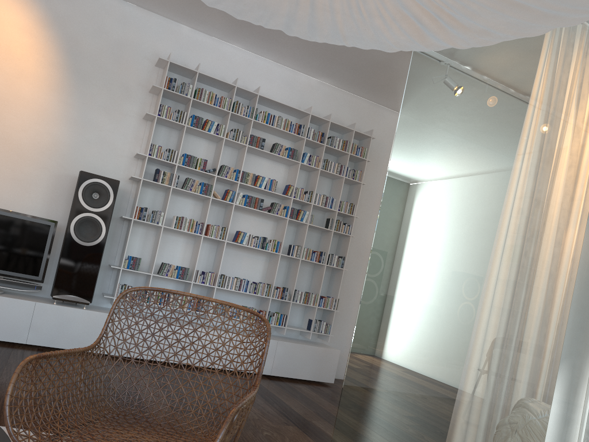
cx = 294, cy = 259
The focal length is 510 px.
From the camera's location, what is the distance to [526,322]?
1.66 metres

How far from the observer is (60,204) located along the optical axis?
3.99 m

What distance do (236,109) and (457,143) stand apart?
2.59 metres

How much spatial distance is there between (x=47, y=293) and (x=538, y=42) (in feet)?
12.1

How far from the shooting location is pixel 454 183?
6.96 feet

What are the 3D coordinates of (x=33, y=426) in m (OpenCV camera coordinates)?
(-0.83, 0.53, 1.61)

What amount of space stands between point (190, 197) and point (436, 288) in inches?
112

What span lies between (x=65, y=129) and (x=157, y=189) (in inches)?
32.5

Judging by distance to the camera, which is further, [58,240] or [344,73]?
[344,73]

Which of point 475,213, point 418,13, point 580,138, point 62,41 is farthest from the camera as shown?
point 62,41

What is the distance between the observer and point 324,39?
1.33 m

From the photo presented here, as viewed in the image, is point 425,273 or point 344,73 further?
point 344,73

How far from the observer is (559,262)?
160cm

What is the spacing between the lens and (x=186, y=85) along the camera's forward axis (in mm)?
4149

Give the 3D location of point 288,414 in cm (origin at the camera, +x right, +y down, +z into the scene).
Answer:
(-4, 102, 333)

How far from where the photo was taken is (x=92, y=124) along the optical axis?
13.3ft

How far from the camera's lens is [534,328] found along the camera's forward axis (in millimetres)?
1632

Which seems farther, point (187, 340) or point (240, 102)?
point (240, 102)

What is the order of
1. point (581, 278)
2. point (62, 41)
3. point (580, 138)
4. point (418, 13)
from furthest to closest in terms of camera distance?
point (62, 41) → point (580, 138) → point (581, 278) → point (418, 13)

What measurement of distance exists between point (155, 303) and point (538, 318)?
1460 mm

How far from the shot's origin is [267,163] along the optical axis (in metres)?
4.68

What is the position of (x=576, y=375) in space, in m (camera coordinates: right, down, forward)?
(0.81, 0.34, 1.47)

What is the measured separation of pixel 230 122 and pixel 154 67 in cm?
76
